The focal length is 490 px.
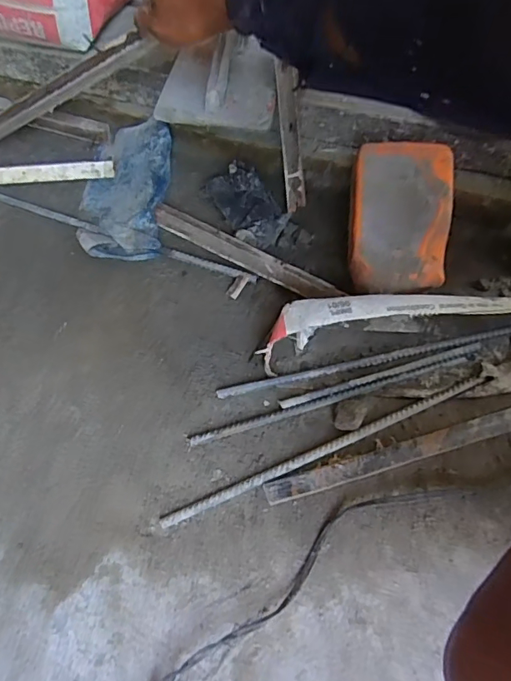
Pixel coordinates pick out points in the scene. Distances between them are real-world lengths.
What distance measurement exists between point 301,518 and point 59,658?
0.936 ft

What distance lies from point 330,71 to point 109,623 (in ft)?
1.81

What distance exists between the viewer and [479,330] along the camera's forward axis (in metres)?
0.64

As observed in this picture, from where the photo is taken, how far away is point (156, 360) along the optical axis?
1.956ft

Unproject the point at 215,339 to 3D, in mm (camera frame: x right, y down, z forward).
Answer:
(-55, 1, 617)

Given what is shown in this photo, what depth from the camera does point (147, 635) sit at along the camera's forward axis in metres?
0.46

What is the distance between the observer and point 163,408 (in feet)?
1.86

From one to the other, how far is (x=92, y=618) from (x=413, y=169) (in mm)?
629

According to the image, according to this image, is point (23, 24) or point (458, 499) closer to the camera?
point (458, 499)

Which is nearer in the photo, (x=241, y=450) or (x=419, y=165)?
(x=241, y=450)

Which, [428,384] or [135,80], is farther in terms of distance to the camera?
[135,80]

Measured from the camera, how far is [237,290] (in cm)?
65.1

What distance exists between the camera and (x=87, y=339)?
603mm

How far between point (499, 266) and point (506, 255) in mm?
17

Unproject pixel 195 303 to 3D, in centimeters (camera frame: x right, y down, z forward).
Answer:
(-8.3, -4.7, 64.2)

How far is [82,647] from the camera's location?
0.45 m

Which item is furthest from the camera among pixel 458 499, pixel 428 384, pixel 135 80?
pixel 135 80

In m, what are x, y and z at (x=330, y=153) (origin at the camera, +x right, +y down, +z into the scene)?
(0.095, -0.251, 0.701)

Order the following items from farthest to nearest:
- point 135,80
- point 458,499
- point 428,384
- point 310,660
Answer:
point 135,80
point 428,384
point 458,499
point 310,660

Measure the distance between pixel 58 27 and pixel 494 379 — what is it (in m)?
0.70

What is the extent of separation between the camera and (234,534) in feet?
1.68

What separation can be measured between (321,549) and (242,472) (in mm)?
114

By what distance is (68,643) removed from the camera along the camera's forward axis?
17.60 inches
